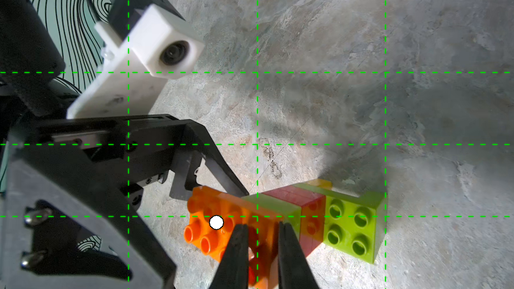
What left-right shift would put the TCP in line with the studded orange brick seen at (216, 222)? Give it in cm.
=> 2.4 cm left or so.
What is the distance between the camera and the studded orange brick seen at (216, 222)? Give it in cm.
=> I'd say 10.9 cm.
